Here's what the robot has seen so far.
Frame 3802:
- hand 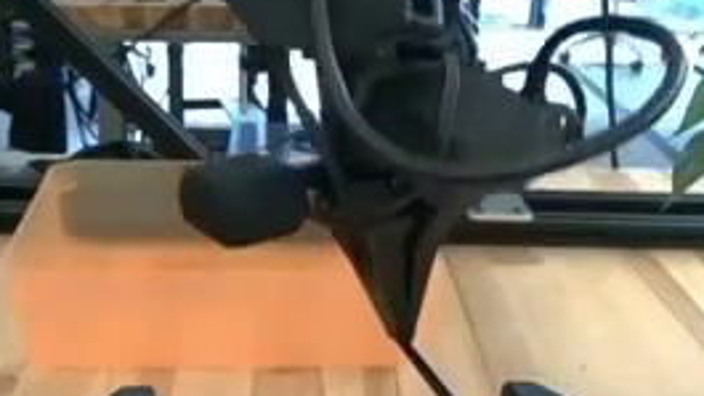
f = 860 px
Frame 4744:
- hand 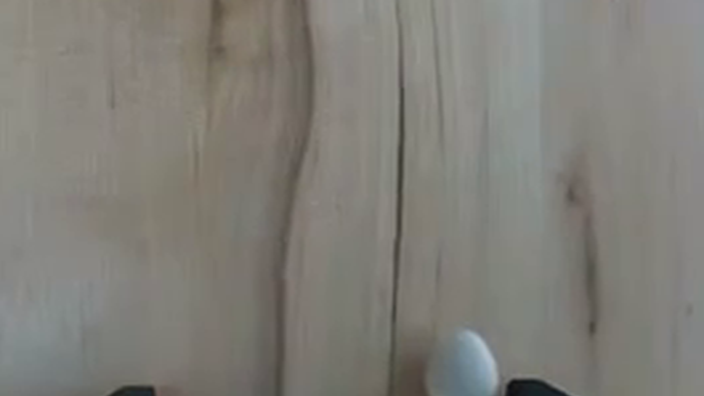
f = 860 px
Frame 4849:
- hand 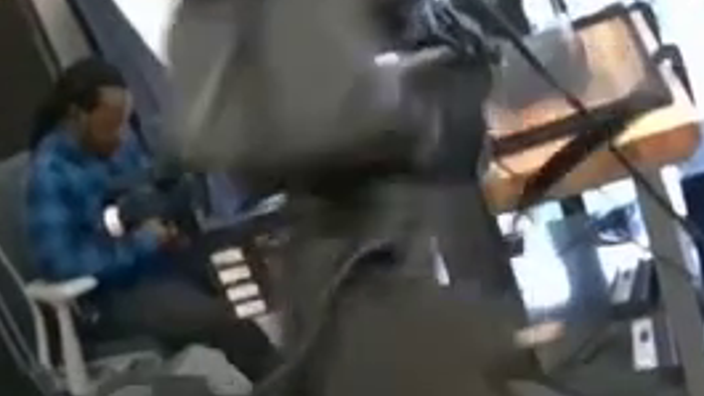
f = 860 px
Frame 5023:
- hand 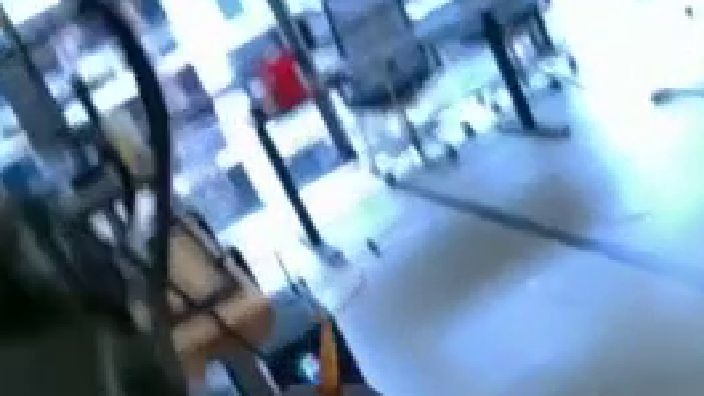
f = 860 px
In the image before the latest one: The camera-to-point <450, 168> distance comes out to 12.0 inches.
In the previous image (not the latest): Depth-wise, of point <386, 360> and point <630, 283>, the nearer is point <386, 360>.
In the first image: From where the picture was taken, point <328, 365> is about 20.3 inches away.
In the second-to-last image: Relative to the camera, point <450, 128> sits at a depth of 11.9 inches.
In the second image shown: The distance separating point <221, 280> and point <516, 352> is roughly 1.5 inches.
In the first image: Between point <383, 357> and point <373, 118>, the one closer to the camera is point <373, 118>.
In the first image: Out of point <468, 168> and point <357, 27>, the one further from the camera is point <468, 168>.
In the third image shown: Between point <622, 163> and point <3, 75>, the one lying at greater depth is point <3, 75>.
